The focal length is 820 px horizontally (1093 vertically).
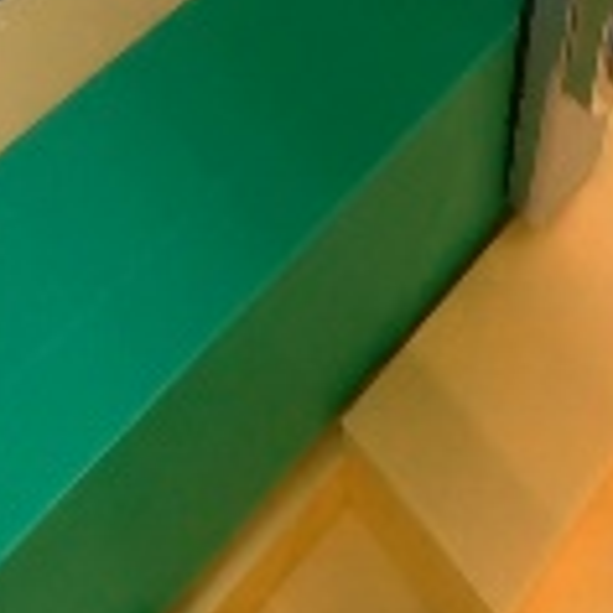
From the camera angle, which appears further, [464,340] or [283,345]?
[464,340]

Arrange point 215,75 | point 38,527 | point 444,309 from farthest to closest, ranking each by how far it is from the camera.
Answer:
point 444,309 → point 215,75 → point 38,527

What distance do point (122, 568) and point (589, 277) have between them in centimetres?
7.9

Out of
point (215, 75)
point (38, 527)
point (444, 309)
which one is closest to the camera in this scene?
point (38, 527)

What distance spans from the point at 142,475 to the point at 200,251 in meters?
0.020

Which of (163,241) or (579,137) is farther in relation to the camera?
(579,137)

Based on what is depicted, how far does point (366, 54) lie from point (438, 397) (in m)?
0.042

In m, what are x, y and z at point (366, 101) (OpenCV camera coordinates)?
(0.008, -0.020, 0.105)

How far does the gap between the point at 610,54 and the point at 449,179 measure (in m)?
0.026

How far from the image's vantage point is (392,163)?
103 millimetres

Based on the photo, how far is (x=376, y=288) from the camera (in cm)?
11.7

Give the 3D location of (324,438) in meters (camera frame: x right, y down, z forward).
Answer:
(0.003, 0.016, 0.134)

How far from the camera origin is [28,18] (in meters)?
0.164

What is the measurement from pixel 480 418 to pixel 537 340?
14 millimetres

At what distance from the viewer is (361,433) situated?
0.124 meters

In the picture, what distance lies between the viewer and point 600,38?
0.102 m

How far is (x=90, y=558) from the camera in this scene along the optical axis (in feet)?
0.321

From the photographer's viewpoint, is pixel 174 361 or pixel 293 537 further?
pixel 293 537

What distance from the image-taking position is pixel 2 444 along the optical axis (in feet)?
0.299

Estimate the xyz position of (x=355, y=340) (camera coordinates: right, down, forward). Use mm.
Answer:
(7, 4, 120)

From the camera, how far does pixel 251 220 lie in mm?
99

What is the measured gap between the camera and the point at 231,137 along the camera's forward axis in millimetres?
105

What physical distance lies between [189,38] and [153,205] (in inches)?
0.85
